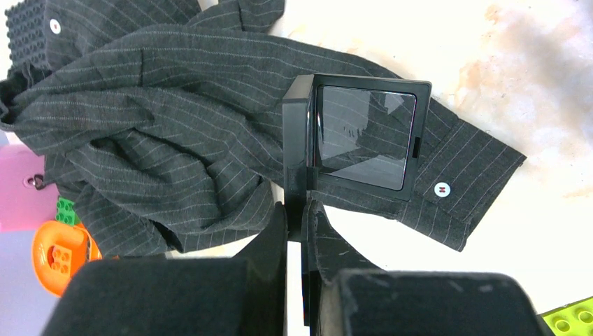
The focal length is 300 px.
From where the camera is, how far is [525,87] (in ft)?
0.723

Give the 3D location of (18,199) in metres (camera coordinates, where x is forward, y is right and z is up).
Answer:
(0.370, -0.350, -0.038)

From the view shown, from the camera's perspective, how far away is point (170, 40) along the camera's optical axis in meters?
0.223

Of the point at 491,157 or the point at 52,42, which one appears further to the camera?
the point at 52,42

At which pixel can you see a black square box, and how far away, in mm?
[363,136], 175 mm

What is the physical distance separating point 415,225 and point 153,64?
0.783 feet

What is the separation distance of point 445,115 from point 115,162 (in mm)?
271

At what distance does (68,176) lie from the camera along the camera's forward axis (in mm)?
329

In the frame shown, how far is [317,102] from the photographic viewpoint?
180 millimetres

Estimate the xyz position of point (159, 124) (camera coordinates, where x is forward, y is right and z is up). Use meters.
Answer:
(0.262, -0.123, 0.038)

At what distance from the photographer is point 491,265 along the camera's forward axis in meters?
0.232

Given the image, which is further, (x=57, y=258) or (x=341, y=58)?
(x=57, y=258)

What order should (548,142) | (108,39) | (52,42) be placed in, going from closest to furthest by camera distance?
1. (548,142)
2. (108,39)
3. (52,42)

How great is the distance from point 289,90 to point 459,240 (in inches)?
6.85

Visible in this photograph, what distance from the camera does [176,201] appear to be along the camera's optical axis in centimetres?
25.8

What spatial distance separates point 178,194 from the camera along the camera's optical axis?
265 mm

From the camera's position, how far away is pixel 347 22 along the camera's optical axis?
266 mm

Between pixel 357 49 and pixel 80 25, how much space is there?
240 mm
